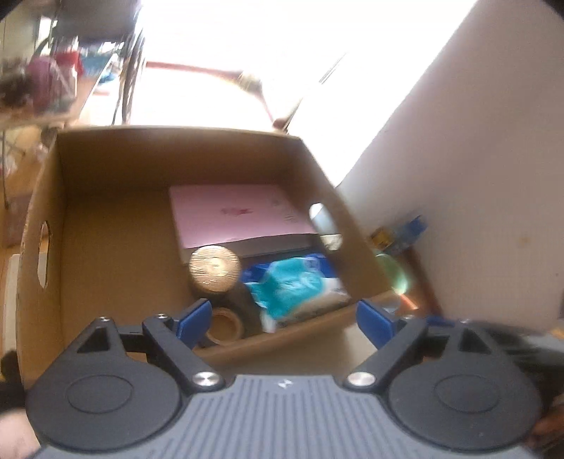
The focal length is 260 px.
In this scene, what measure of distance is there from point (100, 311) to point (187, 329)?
0.592 feet

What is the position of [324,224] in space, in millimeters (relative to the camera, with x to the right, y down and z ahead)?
(57, -21, 374)

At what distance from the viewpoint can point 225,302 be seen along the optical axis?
0.287m

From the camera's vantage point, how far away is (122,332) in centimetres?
8.8

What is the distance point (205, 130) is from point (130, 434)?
12.70 inches

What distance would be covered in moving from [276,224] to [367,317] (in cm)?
26.4

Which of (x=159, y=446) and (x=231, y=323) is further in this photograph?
(x=231, y=323)

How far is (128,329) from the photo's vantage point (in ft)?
0.297

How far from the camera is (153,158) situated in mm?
296

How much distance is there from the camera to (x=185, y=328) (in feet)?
0.373

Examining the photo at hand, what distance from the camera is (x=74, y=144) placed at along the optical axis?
8.79 inches

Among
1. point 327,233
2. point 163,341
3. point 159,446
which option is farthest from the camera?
point 327,233

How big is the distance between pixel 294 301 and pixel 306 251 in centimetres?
11.5

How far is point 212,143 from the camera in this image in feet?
1.040

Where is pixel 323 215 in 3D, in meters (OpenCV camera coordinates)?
(0.055, -0.034, 0.376)

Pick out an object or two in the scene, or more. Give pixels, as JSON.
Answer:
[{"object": "teal tissue packet", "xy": [296, 286]}, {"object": "pink flat booklet", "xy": [233, 215]}, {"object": "open brown cardboard box", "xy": [106, 219]}]

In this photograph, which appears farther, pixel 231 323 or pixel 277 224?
pixel 277 224

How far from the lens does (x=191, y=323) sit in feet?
0.392
